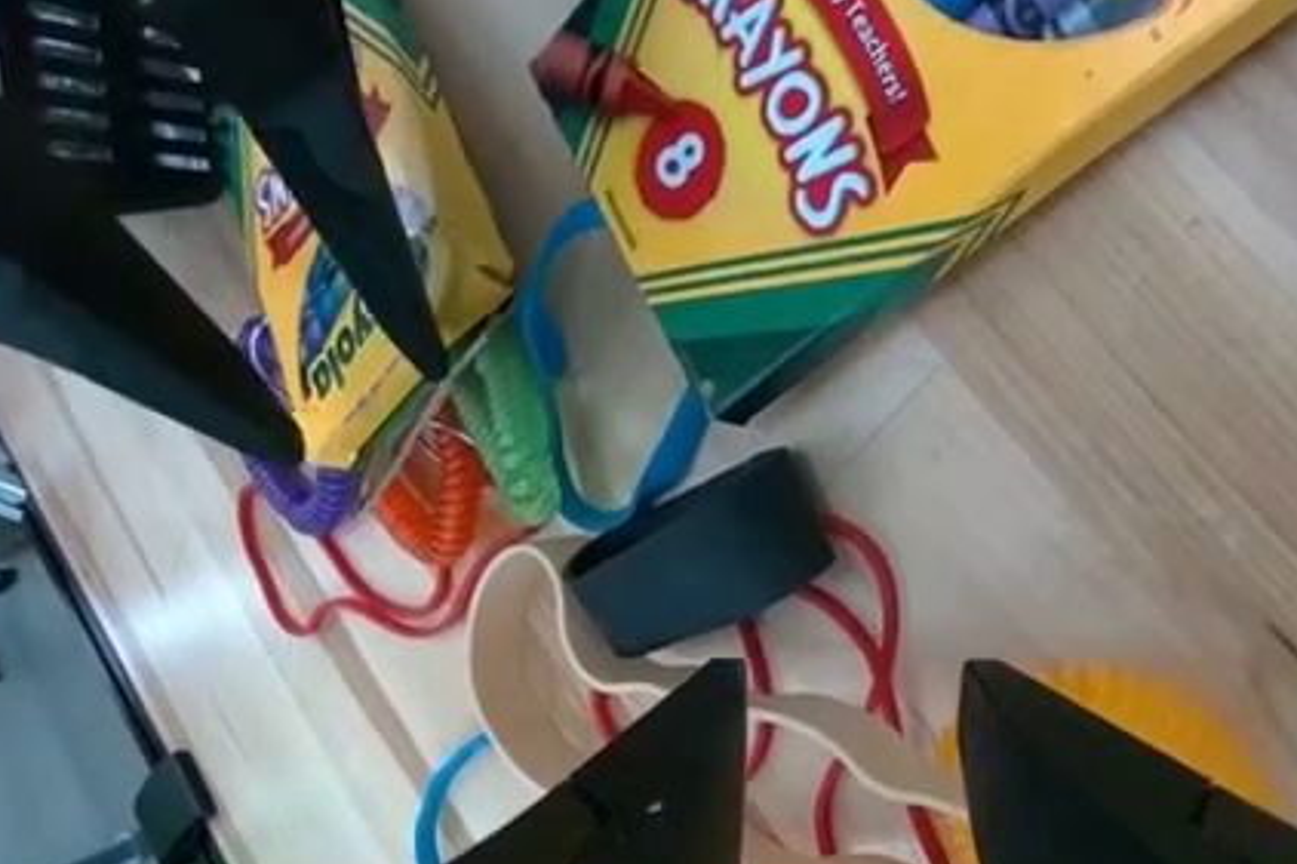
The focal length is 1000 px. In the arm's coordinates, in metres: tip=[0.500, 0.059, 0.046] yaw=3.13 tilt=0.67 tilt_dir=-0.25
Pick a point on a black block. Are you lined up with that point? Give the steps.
Black block: at (705, 548)
Spot straight below the gripper: (1041, 595)
Offset right in the image ≈ -0.045 m
Offset up in the image ≈ 0.004 m
Image right, in the arm's axes = (cos(yaw), sin(yaw)) = (cos(3.13), sin(3.13)) = (-1.000, 0.012)
Image up, in the arm's axes = (-sin(yaw), cos(yaw)) = (-0.012, -1.000)
Move = offset right × image right + offset up × image up = -0.045 × (-1.000, 0.012) + 0.004 × (-0.012, -1.000) = (0.045, -0.005) m
Goal = tip + move = (0.500, 0.059) + (0.045, -0.005) = (0.545, 0.054) m
Length of the move = √(0.045² + (-0.005)²) = 0.045 m
Lined up (within 0.02 m)? 0.045 ≥ 0.02, so no
